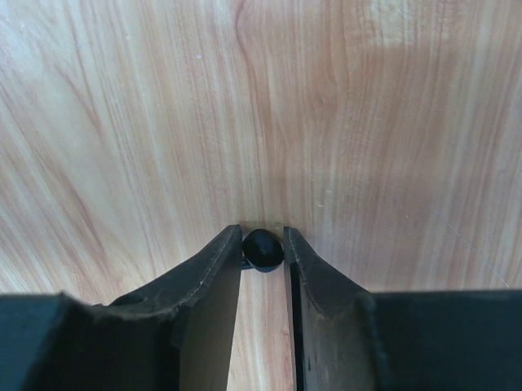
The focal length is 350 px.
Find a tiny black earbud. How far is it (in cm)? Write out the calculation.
Pixel: (262, 249)
Edge pixels: (262, 229), (262, 272)
Span in the image = 272 - 229 = 43 px
Physical span ~ 1.9 cm
Distance from the camera = focal length * physical span / span in the image = 350 * 1.9 / 43 = 15.5 cm
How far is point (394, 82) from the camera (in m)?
0.112
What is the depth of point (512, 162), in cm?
12.1
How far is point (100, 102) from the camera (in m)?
0.130
